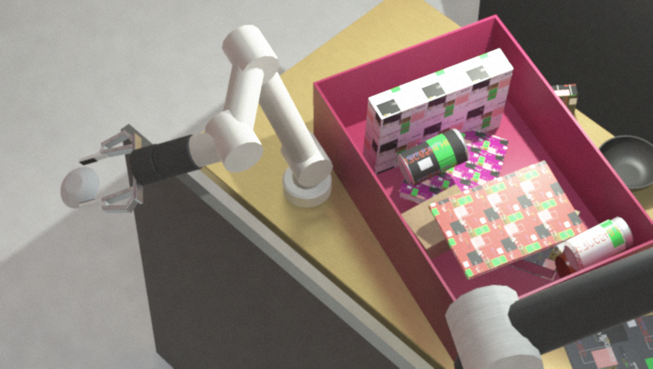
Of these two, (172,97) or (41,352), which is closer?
(41,352)

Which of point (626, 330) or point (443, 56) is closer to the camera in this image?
point (626, 330)

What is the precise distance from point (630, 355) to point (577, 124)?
17.35 inches

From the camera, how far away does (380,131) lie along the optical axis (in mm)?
3049

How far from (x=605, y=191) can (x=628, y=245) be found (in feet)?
0.46

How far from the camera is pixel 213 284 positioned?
3.16 m

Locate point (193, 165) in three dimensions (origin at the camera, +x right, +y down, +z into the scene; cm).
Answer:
(-22.2, -3.2, 272.9)

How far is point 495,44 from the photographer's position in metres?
3.25

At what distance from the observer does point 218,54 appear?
423.4cm

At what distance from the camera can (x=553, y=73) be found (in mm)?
3771

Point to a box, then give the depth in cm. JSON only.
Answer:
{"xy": [436, 108], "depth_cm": 307.3}

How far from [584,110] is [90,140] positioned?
1222 mm

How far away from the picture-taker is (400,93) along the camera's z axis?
3.05m

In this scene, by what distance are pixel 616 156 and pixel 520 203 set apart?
0.32 metres

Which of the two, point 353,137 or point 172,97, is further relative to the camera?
point 172,97

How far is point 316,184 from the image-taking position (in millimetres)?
3091

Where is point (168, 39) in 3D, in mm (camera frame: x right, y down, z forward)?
(-414, -380, 4267)

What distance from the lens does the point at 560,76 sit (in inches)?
147.85
